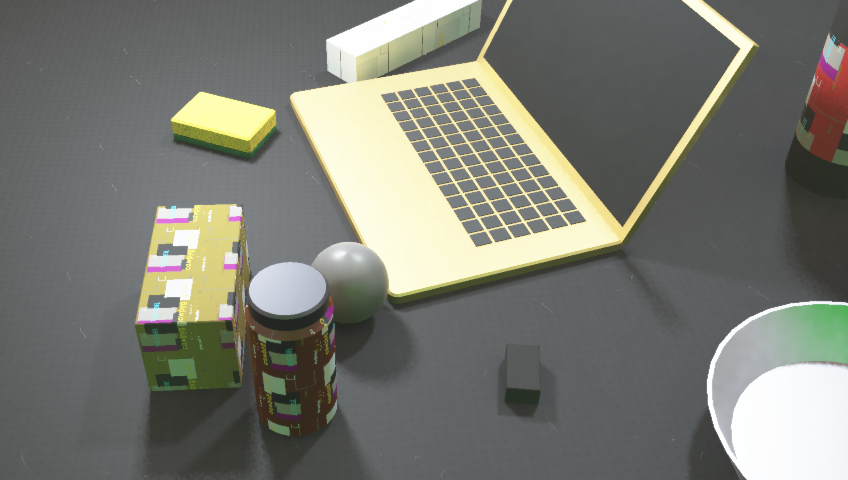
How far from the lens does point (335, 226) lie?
0.897 m

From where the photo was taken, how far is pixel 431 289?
823 millimetres

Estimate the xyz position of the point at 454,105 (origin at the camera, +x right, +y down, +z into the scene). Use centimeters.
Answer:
(3.3, -14.4, 103.5)

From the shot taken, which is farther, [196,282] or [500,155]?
[500,155]

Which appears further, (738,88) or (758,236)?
(738,88)

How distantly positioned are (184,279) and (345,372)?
0.144m

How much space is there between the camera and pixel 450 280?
2.720 feet

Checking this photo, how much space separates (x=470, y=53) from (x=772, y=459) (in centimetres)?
61.4

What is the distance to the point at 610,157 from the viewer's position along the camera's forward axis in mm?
901

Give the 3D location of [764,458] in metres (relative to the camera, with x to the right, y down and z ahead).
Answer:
(0.249, 0.160, 0.707)

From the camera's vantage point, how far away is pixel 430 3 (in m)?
1.150

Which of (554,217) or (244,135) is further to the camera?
(244,135)

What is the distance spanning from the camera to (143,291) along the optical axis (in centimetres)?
71.9

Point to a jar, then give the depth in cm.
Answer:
[292, 348], 64.7 cm

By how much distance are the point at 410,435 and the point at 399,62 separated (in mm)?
526

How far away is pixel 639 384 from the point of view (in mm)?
763

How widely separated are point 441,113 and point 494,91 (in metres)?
0.075

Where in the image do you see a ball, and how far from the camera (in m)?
(353, 280), 0.759 m

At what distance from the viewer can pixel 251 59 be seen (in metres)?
1.119
